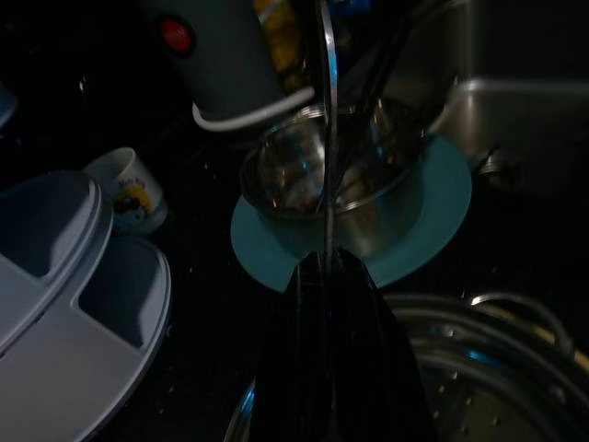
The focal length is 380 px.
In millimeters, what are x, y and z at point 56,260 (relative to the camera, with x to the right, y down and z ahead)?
(-162, 28, 247)

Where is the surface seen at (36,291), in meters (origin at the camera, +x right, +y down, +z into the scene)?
(-0.163, 0.045, 0.229)

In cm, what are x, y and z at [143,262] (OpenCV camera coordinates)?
(-15.8, 4.5, 37.7)

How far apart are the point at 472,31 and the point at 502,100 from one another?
0.447 feet

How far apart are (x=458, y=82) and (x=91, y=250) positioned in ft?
2.370

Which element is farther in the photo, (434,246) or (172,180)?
(172,180)

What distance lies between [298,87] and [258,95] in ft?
0.434

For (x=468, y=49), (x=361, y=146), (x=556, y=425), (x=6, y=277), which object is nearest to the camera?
(x=556, y=425)

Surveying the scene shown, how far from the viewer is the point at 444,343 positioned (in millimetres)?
206

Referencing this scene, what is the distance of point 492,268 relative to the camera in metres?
0.264

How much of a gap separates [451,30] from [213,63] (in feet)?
1.533

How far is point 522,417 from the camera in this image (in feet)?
0.587

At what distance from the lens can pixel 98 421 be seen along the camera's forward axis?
27.3 cm

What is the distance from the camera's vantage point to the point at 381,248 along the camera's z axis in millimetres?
295

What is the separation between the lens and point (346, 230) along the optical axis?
10.89 inches

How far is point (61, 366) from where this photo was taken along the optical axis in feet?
0.810

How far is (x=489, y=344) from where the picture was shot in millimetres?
194

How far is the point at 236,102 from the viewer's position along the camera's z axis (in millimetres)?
450

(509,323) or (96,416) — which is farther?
(96,416)

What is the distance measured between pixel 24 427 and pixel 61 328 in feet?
0.233

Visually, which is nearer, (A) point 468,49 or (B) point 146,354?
(B) point 146,354

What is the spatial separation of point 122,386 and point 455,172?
319 millimetres

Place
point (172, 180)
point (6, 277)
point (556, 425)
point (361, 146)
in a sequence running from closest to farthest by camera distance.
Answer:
point (556, 425), point (6, 277), point (361, 146), point (172, 180)
